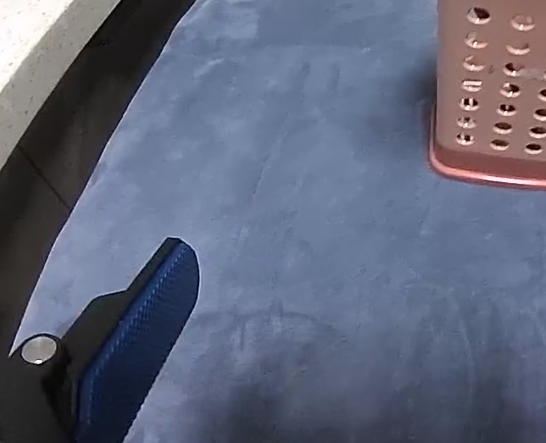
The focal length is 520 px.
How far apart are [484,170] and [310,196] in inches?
4.01

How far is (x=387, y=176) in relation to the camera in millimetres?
300

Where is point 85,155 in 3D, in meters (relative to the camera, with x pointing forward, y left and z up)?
(0.444, 0.169, 0.050)

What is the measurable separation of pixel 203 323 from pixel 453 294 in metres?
0.132

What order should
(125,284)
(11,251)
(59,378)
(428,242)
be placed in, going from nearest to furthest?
(59,378), (428,242), (125,284), (11,251)

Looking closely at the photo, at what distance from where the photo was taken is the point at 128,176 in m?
0.343

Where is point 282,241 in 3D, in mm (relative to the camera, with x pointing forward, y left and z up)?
(296, -5, -11)

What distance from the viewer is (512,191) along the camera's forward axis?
276 millimetres

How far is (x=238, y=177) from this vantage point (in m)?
0.324

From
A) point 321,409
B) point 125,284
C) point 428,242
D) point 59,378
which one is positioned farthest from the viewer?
point 125,284

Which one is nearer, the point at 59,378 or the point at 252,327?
the point at 59,378

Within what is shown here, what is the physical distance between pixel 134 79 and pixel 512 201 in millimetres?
364

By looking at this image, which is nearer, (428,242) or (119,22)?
(428,242)

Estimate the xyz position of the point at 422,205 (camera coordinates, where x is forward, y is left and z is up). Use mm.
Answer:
(286, -84, 8)

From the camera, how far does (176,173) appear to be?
1.101ft

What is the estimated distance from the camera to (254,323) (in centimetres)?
27.6

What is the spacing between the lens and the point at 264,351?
267 mm

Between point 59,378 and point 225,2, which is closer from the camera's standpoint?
point 59,378

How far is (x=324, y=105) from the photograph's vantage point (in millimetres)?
337

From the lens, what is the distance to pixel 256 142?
334 millimetres

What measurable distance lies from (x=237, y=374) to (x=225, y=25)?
10.62 inches

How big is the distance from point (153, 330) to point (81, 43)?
0.355 metres

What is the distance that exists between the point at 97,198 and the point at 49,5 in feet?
0.536
